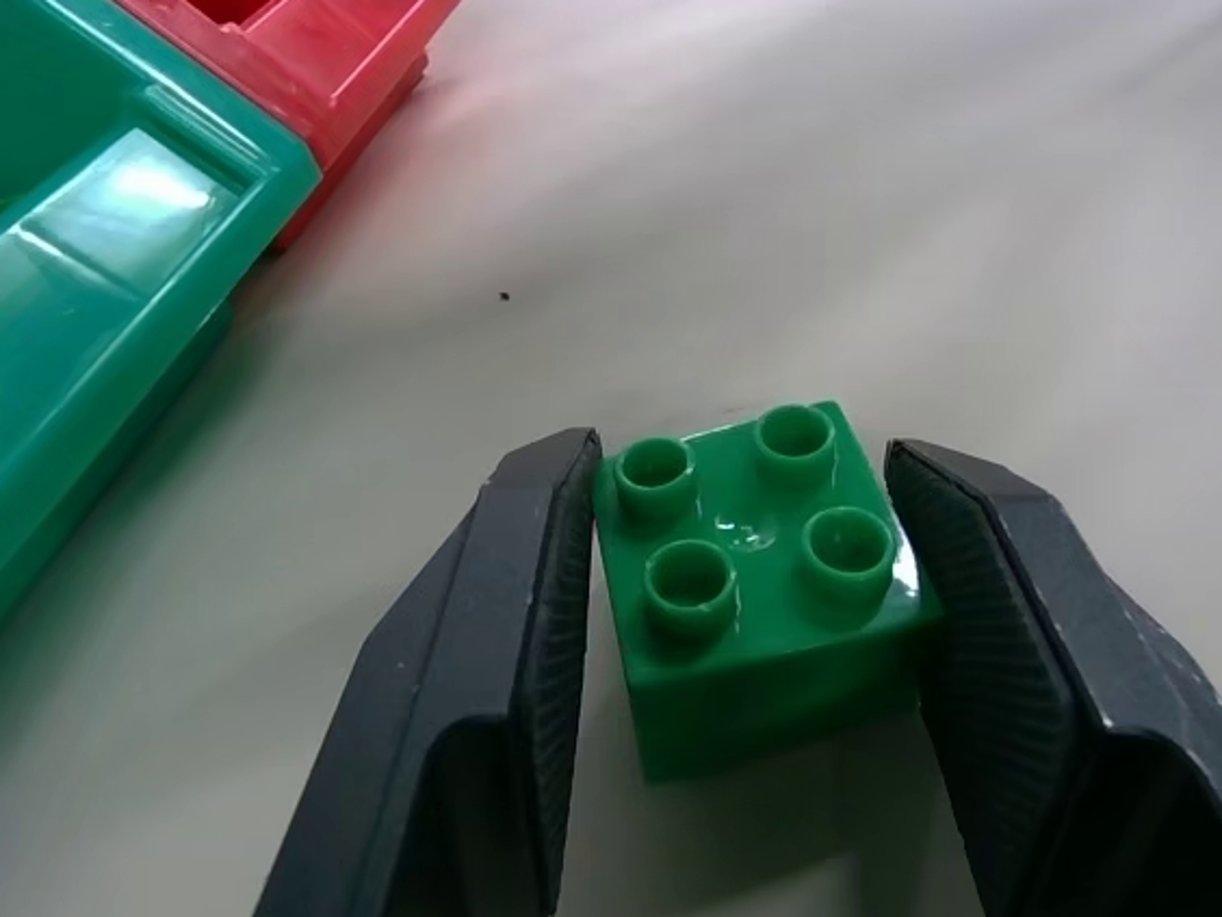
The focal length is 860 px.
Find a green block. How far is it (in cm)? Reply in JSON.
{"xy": [755, 584], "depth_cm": 8.7}
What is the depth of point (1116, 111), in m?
0.186
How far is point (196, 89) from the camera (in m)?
0.138
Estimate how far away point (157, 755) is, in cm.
10.4
